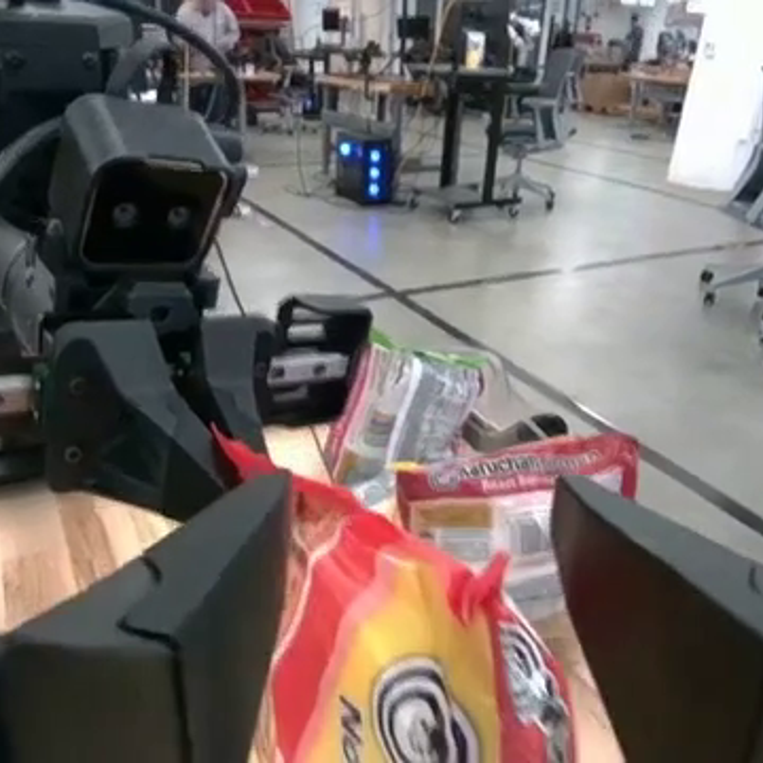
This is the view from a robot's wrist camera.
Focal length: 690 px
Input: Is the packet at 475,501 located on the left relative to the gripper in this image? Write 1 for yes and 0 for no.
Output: 0
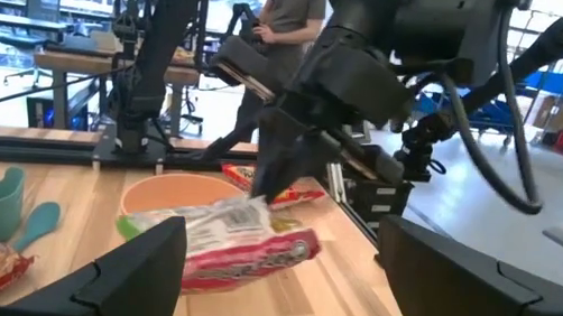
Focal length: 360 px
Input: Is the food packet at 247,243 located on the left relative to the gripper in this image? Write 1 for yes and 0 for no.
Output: 1
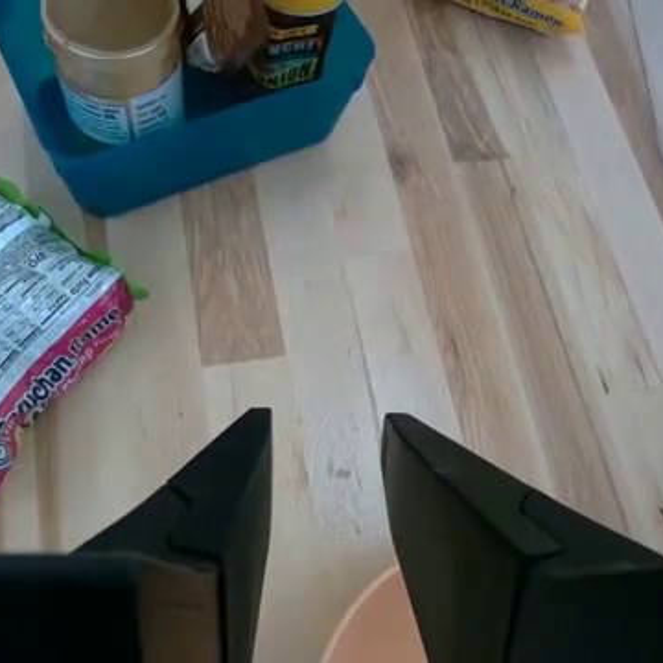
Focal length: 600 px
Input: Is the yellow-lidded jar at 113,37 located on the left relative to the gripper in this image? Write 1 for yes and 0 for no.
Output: 1
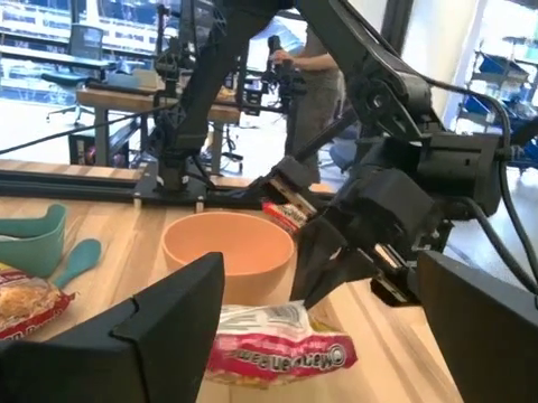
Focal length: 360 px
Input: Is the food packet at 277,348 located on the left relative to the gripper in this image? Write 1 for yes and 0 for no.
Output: 1
